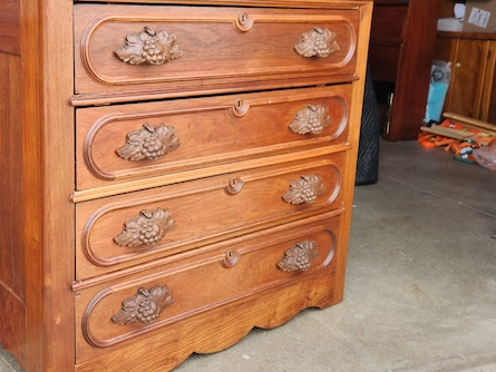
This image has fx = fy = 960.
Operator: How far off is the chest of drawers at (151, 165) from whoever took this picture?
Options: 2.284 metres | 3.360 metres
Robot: 2.284 metres
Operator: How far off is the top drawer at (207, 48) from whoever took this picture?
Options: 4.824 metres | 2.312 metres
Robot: 2.312 metres
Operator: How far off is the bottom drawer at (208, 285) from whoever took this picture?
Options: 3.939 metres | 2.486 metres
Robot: 2.486 metres
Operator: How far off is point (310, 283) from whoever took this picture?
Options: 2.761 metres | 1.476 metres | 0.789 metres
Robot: 2.761 metres
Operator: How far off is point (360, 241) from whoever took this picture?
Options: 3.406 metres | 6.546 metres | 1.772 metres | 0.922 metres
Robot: 3.406 metres
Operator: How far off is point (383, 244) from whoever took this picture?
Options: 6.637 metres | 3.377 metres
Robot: 3.377 metres
